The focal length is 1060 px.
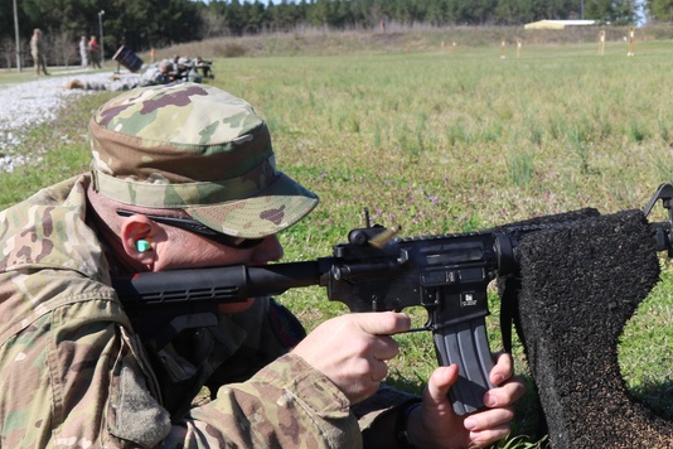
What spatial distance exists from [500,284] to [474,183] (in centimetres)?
610

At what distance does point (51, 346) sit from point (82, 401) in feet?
0.57

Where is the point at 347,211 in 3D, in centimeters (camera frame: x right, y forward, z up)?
(9, 888, 11)

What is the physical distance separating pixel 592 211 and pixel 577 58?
47.4m

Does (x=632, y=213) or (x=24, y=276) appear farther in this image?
(x=632, y=213)

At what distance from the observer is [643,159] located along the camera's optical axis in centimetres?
1060

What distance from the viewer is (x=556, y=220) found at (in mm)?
3756

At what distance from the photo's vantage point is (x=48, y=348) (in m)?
2.94

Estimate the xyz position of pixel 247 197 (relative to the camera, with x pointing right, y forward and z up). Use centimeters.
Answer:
(-27, 327, 8)

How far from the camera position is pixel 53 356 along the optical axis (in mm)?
2941

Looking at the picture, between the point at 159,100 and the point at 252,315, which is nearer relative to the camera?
the point at 159,100

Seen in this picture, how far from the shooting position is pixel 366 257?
11.2 feet

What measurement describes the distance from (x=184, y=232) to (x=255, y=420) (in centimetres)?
62

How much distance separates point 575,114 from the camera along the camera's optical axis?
14624 mm

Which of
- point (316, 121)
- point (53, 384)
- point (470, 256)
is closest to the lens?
point (53, 384)

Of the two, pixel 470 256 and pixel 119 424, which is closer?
pixel 119 424

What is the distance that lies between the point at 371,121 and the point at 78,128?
6568 mm

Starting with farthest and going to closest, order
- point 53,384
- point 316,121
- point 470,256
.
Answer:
point 316,121 > point 470,256 > point 53,384

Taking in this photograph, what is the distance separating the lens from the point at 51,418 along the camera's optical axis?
2.95 meters

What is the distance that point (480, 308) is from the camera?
3.59 metres

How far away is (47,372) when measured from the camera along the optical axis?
2.94 meters

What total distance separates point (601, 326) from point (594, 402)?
0.88 feet

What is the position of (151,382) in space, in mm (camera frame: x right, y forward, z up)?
(-548, 3212, -473)
